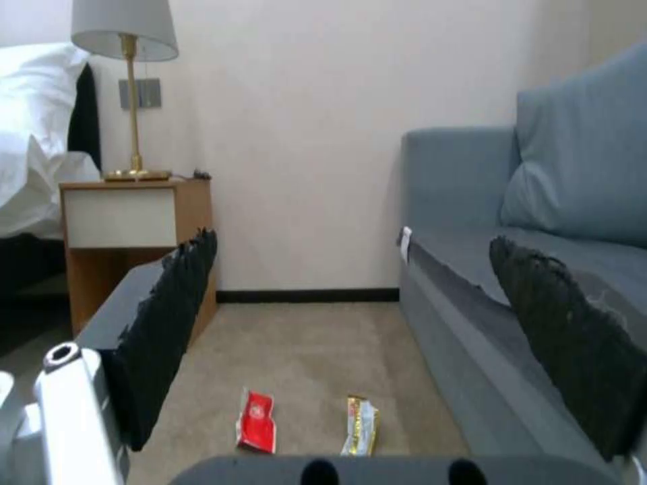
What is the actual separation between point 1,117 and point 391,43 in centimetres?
144.3

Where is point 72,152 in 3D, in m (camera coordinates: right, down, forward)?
(-1.004, -0.276, 1.300)

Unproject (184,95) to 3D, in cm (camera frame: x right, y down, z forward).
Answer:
(-61.6, -49.3, 144.2)

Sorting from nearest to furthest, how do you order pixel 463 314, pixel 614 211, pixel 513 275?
pixel 513 275
pixel 463 314
pixel 614 211

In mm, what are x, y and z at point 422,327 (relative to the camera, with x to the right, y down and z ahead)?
(324, 204, 1075)

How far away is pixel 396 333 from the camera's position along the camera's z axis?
124.5cm

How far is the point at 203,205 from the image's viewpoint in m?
1.311

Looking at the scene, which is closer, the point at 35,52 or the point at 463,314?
the point at 463,314

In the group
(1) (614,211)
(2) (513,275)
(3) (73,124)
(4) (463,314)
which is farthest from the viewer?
(3) (73,124)

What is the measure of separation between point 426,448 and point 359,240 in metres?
0.840

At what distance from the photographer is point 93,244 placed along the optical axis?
1098 mm

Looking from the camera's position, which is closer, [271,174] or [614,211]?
[614,211]

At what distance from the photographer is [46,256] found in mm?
1139

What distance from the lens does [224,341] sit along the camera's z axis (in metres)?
1.205

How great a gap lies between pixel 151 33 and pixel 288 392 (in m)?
0.981

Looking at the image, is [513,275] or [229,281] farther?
[229,281]

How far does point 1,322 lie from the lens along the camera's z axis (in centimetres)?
137.0

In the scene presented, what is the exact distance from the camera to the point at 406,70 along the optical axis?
55.68 inches

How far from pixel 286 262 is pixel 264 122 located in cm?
48.2

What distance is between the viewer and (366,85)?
142.7cm

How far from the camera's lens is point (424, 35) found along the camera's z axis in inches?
55.00

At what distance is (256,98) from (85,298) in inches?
34.90

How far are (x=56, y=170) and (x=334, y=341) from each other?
3.605 feet
